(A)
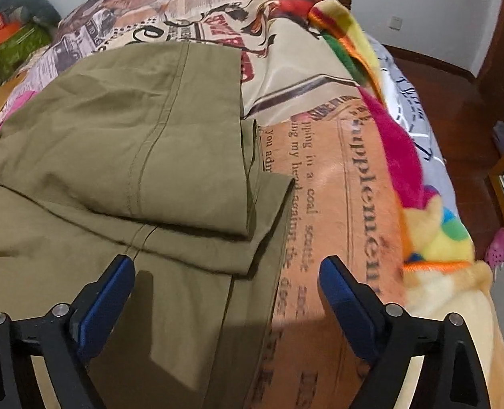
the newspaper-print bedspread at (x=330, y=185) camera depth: 6.5 inches.
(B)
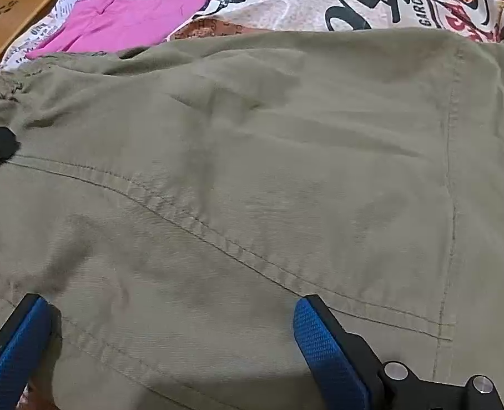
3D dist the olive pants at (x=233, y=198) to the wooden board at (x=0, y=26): 29.1 inches.
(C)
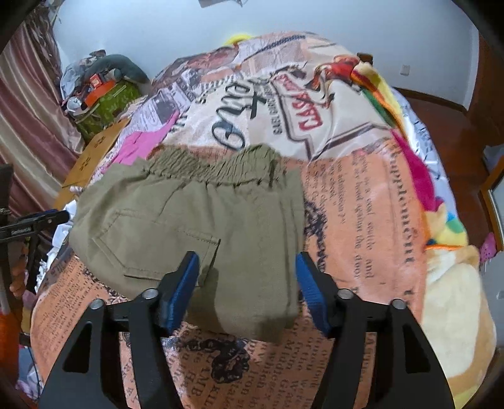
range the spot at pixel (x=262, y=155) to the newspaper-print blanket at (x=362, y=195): 4.8 inches.
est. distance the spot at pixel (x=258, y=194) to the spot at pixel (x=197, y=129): 7.1 inches.
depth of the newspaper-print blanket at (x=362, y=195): 7.4 inches.
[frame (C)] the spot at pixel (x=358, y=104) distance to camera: 8.9 inches.
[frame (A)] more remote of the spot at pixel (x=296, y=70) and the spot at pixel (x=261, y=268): The spot at pixel (x=296, y=70).
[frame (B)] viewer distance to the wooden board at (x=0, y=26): 20.2 inches.
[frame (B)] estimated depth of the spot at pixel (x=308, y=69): 8.0 inches.
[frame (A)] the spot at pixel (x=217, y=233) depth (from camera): 5.5 inches.
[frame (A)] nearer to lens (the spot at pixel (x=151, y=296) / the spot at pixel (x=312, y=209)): The spot at pixel (x=151, y=296).
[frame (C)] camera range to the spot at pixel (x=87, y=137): 51.4 inches.
